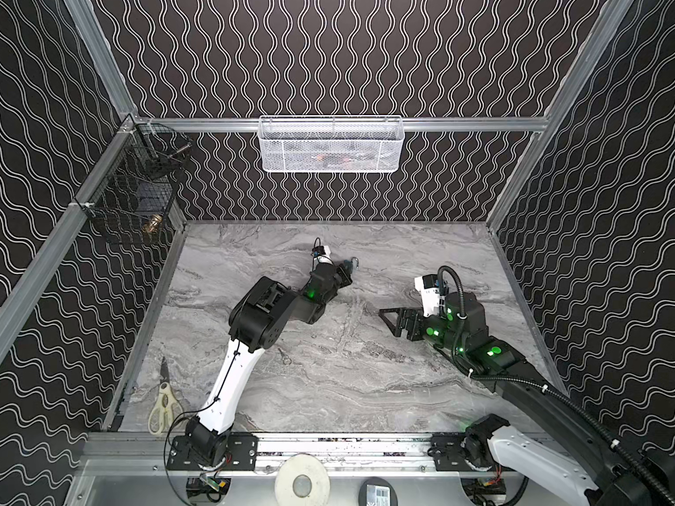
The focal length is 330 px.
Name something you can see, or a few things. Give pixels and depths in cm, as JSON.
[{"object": "black wire mesh basket", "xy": [131, 201], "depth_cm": 95.6}, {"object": "white wire mesh basket", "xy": [306, 146], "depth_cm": 61.6}]
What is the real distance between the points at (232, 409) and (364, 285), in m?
0.55
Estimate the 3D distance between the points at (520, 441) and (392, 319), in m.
0.43
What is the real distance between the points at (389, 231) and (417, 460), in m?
0.73
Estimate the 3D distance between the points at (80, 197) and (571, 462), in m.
1.06
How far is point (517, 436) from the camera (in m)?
0.62
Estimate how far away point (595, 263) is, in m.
0.79
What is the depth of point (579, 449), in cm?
45.7
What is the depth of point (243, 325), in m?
0.63
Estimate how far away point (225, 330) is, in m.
0.96
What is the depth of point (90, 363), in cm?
78.5
